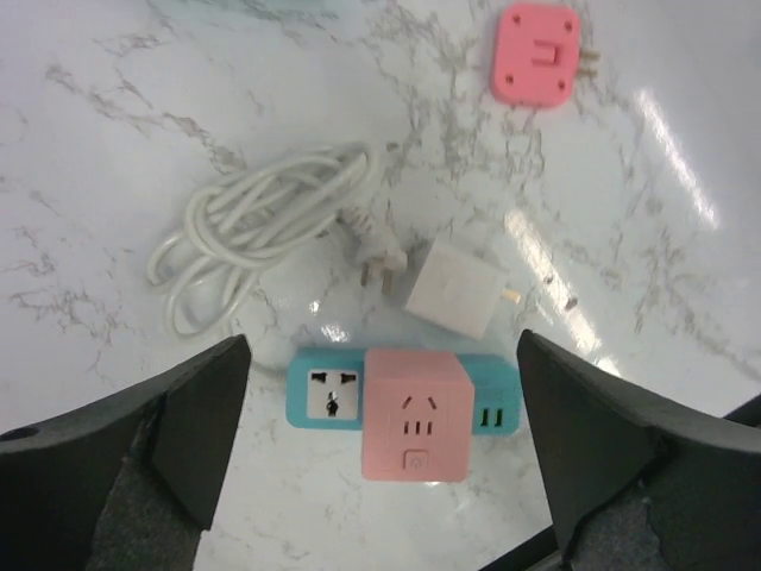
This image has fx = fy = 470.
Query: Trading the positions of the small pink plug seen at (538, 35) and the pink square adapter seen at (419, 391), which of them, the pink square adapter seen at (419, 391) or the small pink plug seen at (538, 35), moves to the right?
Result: the pink square adapter
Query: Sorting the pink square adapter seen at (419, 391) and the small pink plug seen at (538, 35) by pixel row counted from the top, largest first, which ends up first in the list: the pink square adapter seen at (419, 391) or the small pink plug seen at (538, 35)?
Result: the pink square adapter
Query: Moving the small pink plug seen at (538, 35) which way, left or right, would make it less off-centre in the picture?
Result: left
